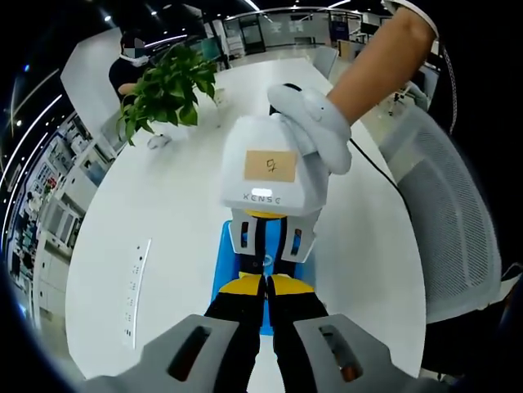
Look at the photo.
> What's the camera depth reading for the tan sticker? Tell me briefly.
The depth is 8.4 centimeters.
> I need the length of the tan sticker. Tell me briefly.
About 2.5 centimeters, I think.
> What gripper opening do I need for the tan sticker? Tell me briefly.
About 1.5 centimeters across.
